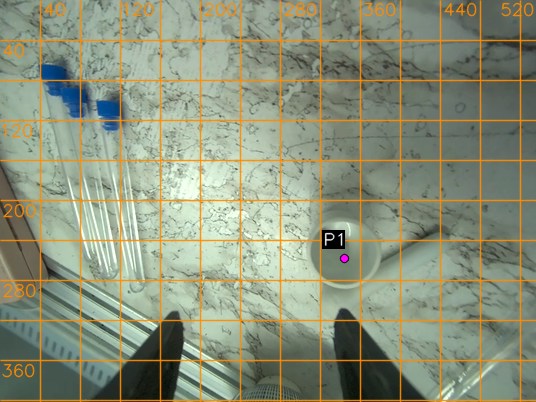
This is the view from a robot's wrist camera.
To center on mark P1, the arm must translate right.
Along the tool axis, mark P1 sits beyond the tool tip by 7 cm.
